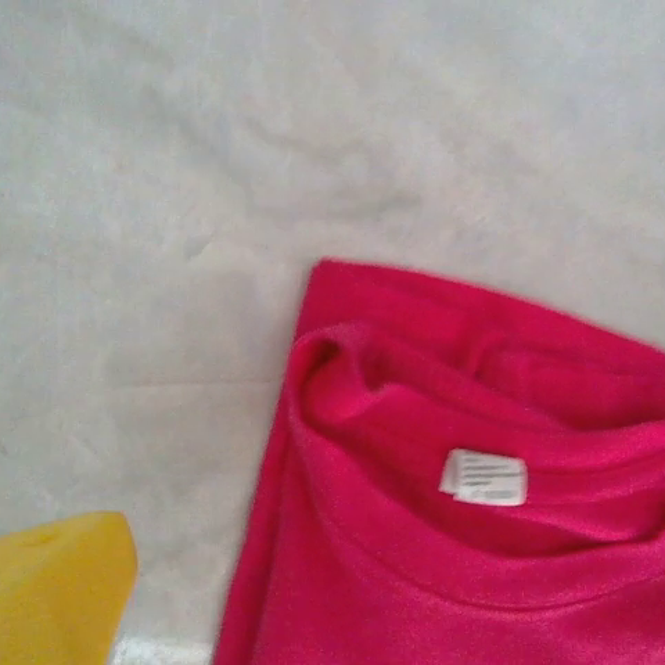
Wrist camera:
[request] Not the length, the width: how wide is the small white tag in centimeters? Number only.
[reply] 1.7
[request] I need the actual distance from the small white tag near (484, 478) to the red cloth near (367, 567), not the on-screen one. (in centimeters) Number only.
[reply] 5.2
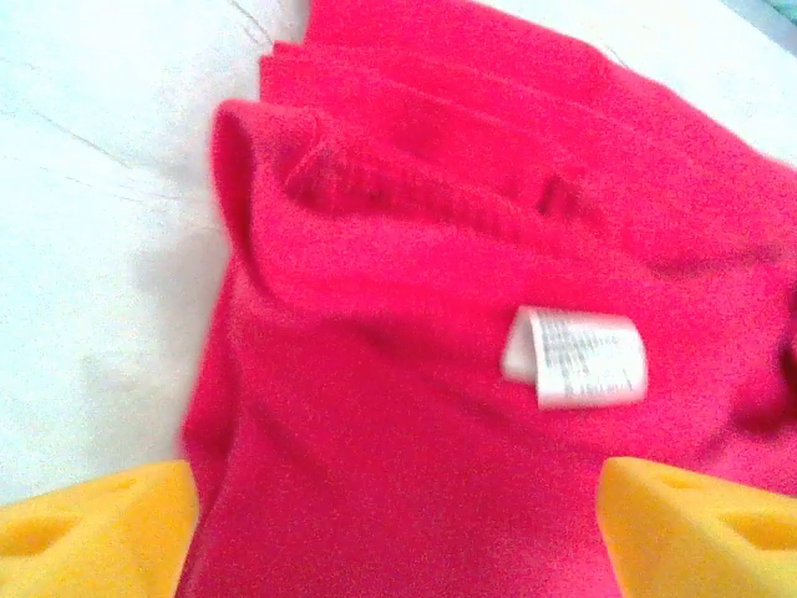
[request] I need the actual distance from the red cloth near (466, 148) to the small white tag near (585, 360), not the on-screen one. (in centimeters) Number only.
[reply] 6.1
